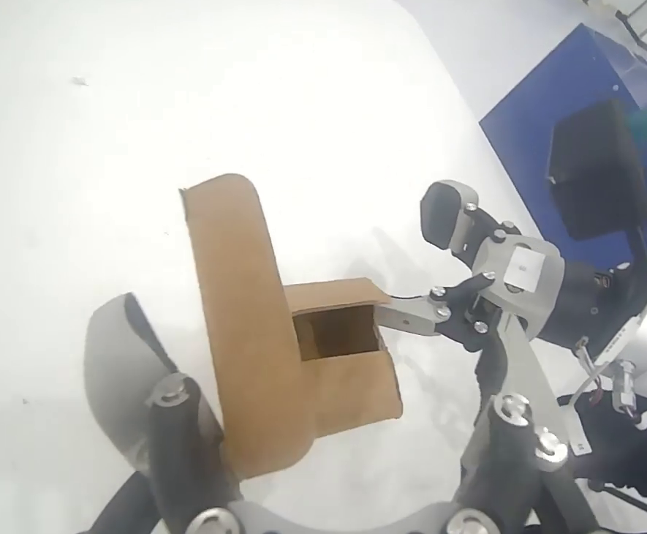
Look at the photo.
What's the distance from my viewpoint to the spot at 293,108? Answer in cm. Answer in a sentence.
Answer: The camera sees the spot at 293,108 at a depth of 37cm.
Could you tell me how far apart the spot at 50,399 and the spot at 293,108 really are? Answer in cm. Answer in a sentence.
Answer: Taking depth into account, the spot at 50,399 and the spot at 293,108 are 31cm apart.
what depth is the spot at 267,25 at
Answer in cm. Answer in a sentence.
Answer: The z-distance from the camera to the spot at 267,25 is 41cm.
Find the depth of the spot at 42,186. Answer in cm. Answer in a sentence.
Answer: From the lens, the spot at 42,186 is about 24cm away.
Which is the more faraway one, the spot at 572,211 or the spot at 50,399? Answer in a sentence.
Answer: Looking at the spot at 572,211 and the spot at 50,399, the one further back is the spot at 50,399.
Compute the depth of the spot at 373,14 in camera coordinates. Answer in cm. Answer in a sentence.
Answer: The depth of the spot at 373,14 is 52cm.
Let me check the distance from the spot at 439,171 to the spot at 42,186. Answer in cm. Answer in a sentence.
Answer: The distance from the spot at 439,171 to the spot at 42,186 is 38cm.
